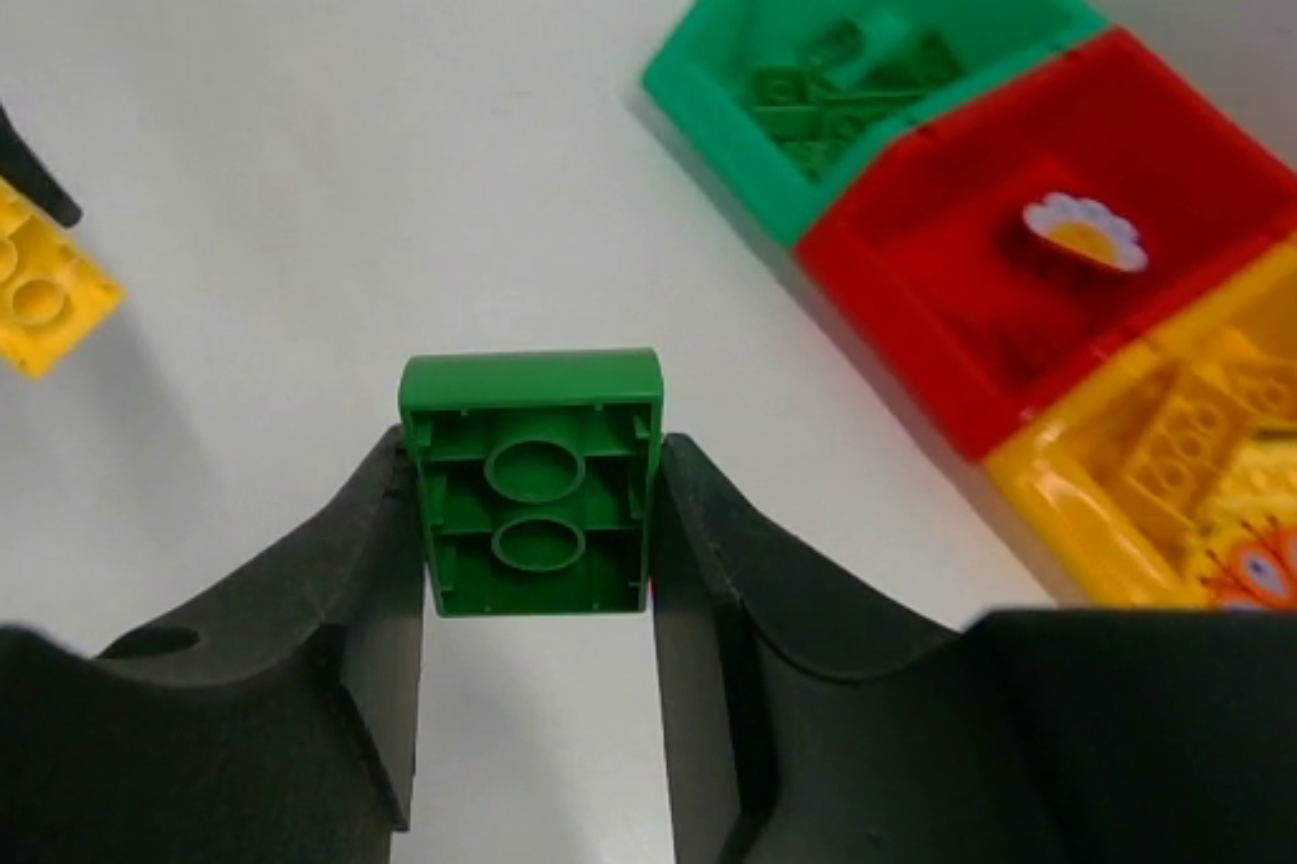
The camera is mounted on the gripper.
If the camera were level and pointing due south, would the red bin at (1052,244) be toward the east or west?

West.

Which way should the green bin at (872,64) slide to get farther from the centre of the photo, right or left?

Right.

